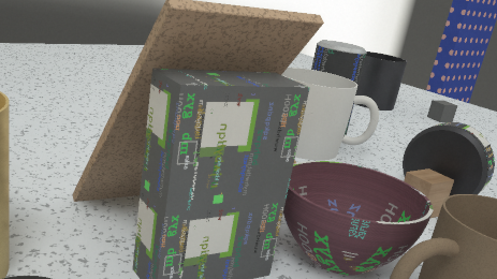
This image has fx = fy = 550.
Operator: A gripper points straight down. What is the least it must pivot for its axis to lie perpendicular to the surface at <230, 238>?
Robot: 90 degrees
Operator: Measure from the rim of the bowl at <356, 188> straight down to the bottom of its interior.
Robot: 5.8 centimeters
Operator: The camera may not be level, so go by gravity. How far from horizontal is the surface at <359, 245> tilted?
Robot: 73 degrees
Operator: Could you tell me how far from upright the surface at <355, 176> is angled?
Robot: 7 degrees
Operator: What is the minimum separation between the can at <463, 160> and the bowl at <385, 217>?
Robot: 13.2 centimeters
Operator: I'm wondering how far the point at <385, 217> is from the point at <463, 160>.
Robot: 14.7 centimeters
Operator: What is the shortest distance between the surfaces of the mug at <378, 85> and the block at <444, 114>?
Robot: 5.8 centimeters
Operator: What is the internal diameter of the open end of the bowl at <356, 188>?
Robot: 10.7 centimeters
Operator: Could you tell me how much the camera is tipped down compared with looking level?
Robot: 17 degrees
